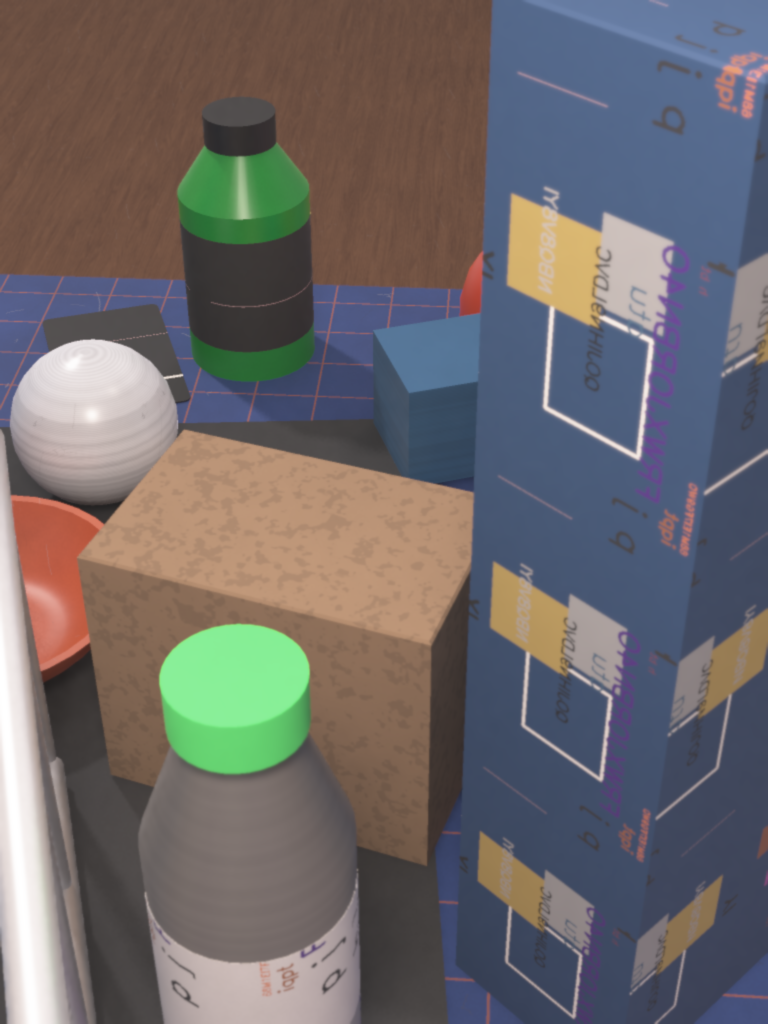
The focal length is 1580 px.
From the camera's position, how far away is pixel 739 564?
1.049 ft

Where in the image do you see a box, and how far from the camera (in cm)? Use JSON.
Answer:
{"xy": [312, 584], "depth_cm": 43.9}

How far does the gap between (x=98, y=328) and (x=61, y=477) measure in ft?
0.524

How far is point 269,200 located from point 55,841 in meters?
0.305

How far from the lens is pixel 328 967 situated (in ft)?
1.152

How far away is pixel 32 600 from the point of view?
0.567 m

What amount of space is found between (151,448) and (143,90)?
2641mm

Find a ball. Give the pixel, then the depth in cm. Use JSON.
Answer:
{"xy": [92, 421], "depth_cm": 57.6}

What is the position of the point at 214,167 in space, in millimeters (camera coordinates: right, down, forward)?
(-69, -141, 647)

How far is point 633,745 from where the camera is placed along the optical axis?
34.4 centimetres

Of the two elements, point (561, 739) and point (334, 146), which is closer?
point (561, 739)

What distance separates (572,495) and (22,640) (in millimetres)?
128

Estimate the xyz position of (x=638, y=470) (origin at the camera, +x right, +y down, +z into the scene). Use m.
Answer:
(0.049, -0.008, 0.305)

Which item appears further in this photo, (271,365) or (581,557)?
(271,365)

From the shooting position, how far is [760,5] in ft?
0.890

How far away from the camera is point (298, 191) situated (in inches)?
25.90

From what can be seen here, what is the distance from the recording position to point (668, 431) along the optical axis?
29.5cm

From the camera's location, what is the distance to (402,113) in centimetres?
298.8

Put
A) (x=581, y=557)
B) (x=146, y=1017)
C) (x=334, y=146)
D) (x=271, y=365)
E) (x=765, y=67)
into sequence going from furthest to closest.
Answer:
(x=334, y=146), (x=271, y=365), (x=146, y=1017), (x=581, y=557), (x=765, y=67)
